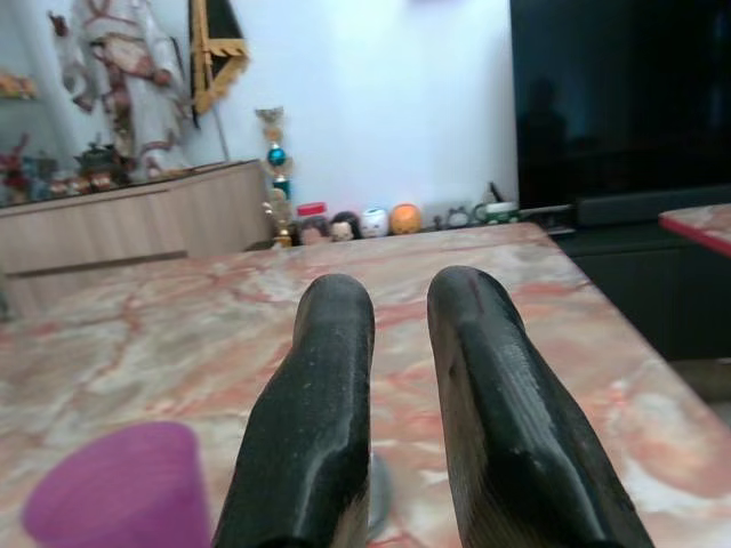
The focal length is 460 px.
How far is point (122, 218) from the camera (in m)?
1.105
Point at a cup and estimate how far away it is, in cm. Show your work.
Location: (115, 491)
Endpoints: (38, 485), (202, 485)
Size in pixels = 202 - 38 = 164 px
Physical size ~ 7.5 cm
Depth = focal length * physical size / size in pixels = 460 * 7.5 / 164 = 21.0 cm
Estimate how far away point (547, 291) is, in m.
0.553
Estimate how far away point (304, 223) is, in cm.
149.1
